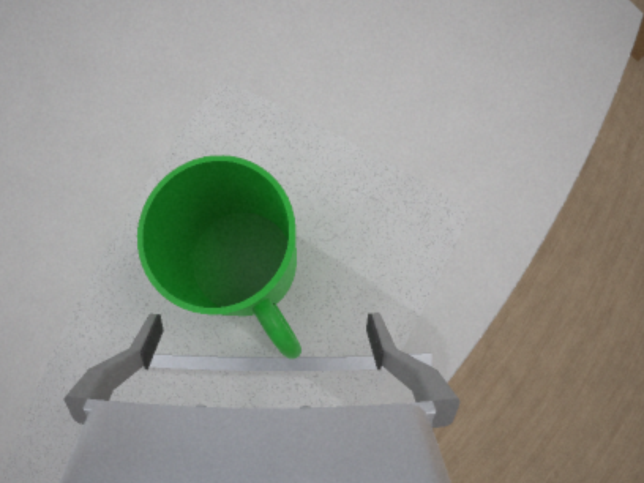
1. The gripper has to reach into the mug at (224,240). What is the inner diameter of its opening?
Roughly 6.8 centimeters
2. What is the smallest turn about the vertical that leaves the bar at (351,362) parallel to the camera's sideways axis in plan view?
Roughly 1°
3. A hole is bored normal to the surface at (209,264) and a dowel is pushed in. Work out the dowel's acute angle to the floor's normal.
Roughly 0°
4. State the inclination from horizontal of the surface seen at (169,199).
Roughly 90°
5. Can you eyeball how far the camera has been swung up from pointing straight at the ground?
Roughly 12°
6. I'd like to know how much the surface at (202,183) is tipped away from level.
Roughly 90°
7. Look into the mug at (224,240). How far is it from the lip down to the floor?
Roughly 9.3 centimeters
